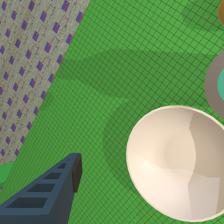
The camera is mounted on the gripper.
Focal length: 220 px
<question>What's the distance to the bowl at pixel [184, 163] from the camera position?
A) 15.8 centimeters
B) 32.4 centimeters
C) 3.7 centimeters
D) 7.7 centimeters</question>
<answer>B</answer>
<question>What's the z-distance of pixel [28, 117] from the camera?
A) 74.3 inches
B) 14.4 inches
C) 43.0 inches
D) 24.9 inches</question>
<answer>A</answer>
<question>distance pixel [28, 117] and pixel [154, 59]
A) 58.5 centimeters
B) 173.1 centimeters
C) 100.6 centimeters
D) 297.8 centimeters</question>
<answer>B</answer>
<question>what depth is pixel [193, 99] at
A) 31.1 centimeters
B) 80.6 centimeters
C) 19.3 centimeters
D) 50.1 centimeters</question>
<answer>A</answer>
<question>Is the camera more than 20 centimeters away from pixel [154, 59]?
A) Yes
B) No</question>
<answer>A</answer>
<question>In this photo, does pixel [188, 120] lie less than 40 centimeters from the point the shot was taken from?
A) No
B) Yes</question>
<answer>B</answer>
